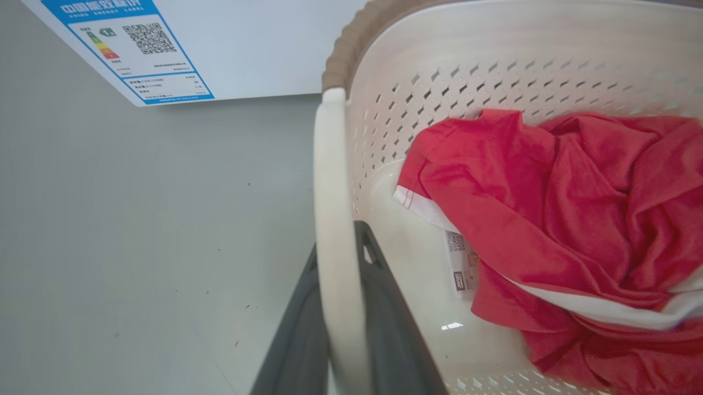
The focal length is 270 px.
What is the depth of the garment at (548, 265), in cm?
21.1
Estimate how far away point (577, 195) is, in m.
0.192
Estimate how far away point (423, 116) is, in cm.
21.5
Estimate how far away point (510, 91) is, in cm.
20.6
